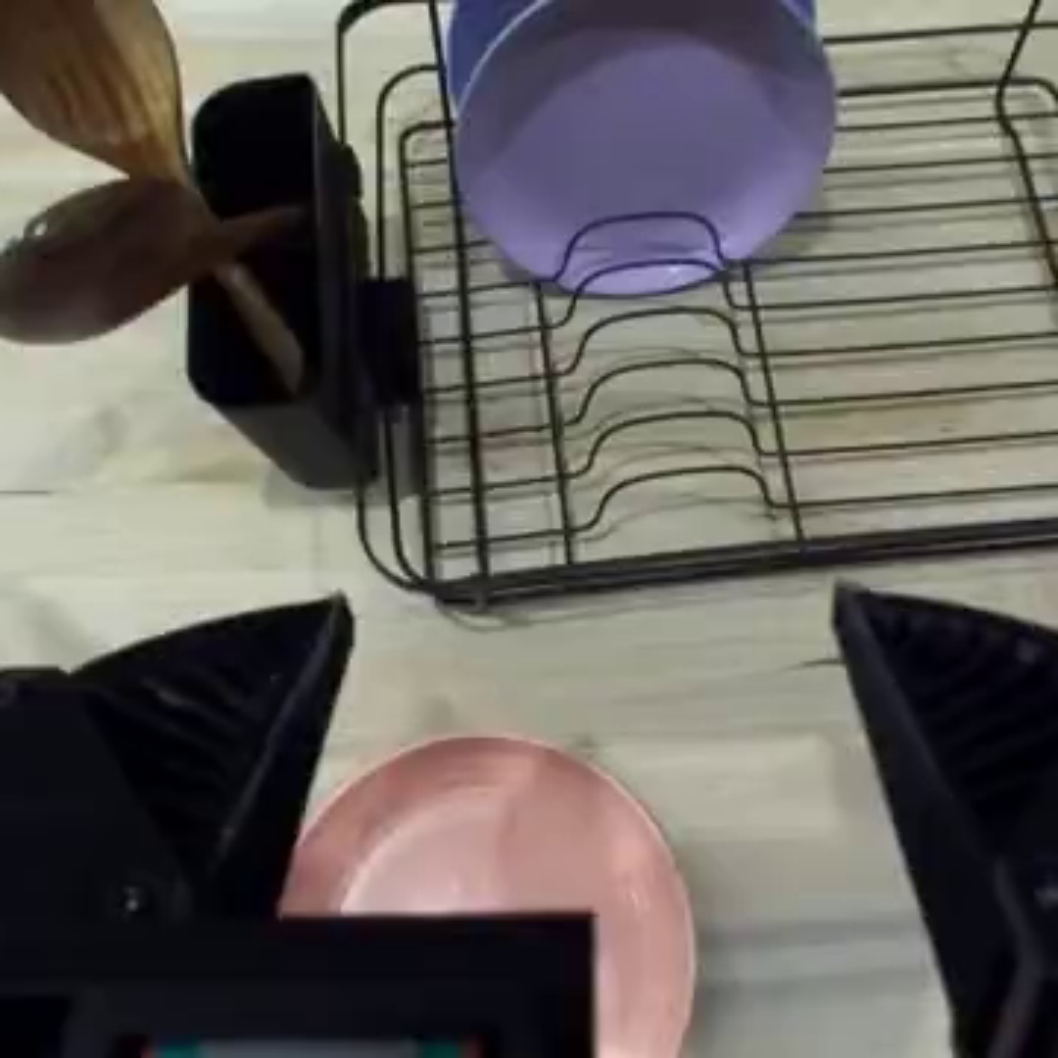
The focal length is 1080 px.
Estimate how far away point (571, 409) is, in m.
0.54
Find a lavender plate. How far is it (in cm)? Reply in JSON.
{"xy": [645, 104], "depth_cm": 48.9}
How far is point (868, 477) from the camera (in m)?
0.53
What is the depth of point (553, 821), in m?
0.46
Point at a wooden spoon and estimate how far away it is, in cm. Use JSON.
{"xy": [130, 236], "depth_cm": 32.1}
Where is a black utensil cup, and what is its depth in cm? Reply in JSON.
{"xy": [274, 160], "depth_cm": 49.1}
